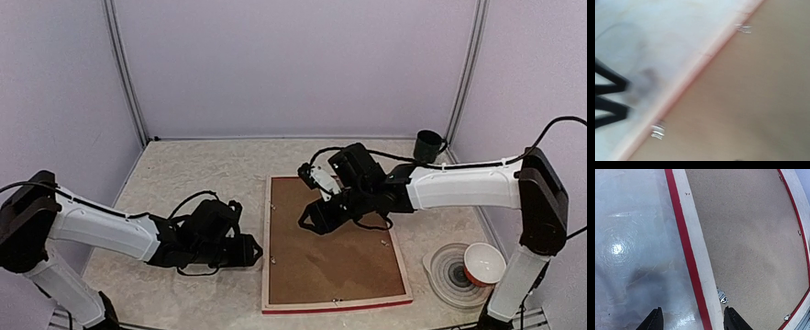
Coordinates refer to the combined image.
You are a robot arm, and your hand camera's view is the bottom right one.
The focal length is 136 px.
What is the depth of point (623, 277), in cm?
11.0
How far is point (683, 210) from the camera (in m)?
0.130
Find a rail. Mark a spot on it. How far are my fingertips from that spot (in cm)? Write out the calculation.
Where the fingertips would meet: pixel (693, 314), depth ≈ 9.4 cm
Rail: pixel (697, 243), depth ≈ 13.2 cm
Forward = object depth - fingertip depth = 13.2 - 9.4 = 3.8 cm
Right of the fingertips ≈ 0.4 cm
Down from the fingertips ≈ -5.5 cm
Total distance = sqrt(forward^2 + right^2 + down^2) = sqrt(3.8^2 + 0.4^2 + (-5.5)^2) = 6.7 cm
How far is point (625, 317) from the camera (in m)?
0.104
